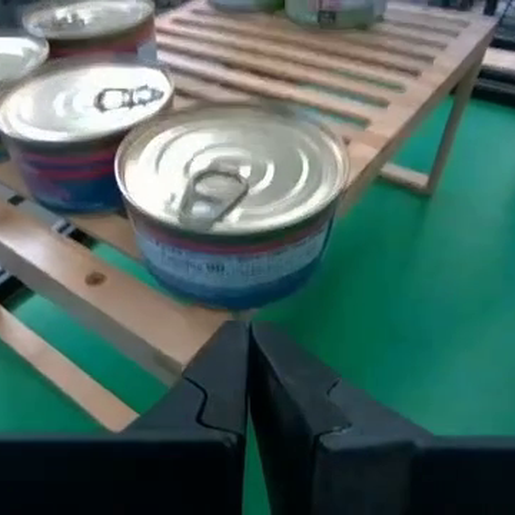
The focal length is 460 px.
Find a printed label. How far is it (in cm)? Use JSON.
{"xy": [209, 271], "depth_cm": 15.7}
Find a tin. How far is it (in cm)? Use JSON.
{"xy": [231, 169], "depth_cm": 17.2}
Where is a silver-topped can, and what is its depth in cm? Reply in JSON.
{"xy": [66, 113], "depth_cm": 21.2}
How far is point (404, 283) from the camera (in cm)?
40.9
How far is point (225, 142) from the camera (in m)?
0.189
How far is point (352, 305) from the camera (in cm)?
39.6
